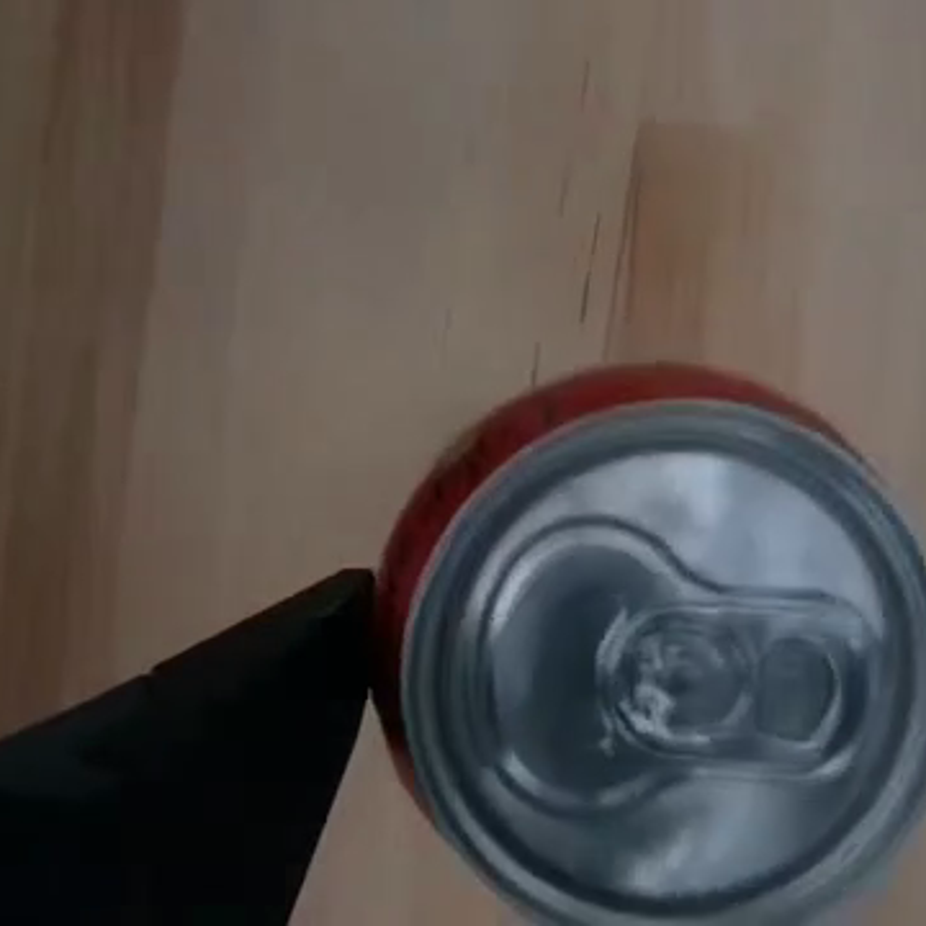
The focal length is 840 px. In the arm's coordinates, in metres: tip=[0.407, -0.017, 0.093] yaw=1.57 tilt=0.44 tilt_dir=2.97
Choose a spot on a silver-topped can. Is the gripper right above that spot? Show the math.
Silver-topped can: at (667, 680)
Where the gripper would land: (655, 616)
Error right in the image ≈ -0.003 m
Error up in the image ≈ -0.004 m
Image right, in the arm's axes = (cos(yaw), sin(yaw)) = (cos(1.57), sin(1.57)) = (0.001, 1.000)
Image up, in the arm's axes = (-sin(yaw), cos(yaw)) = (-1.000, 0.001)
Move = error right × image right + error up × image up = -0.003 × (0.001, 1.000) + (-0.004) × (-1.000, 0.001) = (0.004, -0.003) m
Target = tip + move = (0.407, -0.017) + (0.004, -0.003) = (0.411, -0.020) m
Length of the move = √(0.004² + (-0.003)²) = 0.005 m
Lined up (within 0.02 m)? 0.005 < 0.02, so yes
